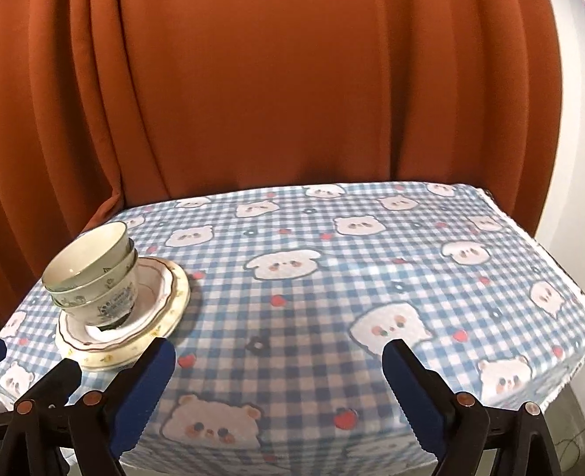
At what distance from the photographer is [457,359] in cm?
25.0

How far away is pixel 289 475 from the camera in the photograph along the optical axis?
22.5 centimetres

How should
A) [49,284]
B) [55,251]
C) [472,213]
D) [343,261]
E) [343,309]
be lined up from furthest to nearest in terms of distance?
[55,251]
[472,213]
[343,261]
[343,309]
[49,284]

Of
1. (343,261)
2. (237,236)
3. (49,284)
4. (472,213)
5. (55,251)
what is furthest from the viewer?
(55,251)

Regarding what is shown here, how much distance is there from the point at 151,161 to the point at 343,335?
60.9cm

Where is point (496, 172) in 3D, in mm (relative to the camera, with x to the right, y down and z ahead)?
(599, -210, 614)

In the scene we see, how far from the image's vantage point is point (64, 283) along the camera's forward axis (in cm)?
19.2

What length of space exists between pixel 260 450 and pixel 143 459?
0.18 meters

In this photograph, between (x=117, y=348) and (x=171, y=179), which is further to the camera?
(x=171, y=179)

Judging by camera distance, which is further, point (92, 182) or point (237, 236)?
point (92, 182)

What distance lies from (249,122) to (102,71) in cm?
40.5

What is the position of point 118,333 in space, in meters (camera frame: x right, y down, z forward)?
(-0.210, 0.111, 0.263)

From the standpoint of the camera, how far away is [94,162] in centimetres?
63.6

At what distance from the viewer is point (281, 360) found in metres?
0.27

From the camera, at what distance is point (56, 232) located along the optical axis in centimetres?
60.1

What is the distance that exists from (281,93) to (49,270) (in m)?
0.57

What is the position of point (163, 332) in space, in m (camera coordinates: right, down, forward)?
(-0.138, 0.099, 0.253)

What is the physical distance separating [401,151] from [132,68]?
2.358ft

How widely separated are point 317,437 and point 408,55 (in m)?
0.77

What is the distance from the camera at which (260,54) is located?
50.8 cm

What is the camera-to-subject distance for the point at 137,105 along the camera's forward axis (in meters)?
0.53

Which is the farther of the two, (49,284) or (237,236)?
(237,236)

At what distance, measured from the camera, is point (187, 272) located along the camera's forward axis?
0.41 m
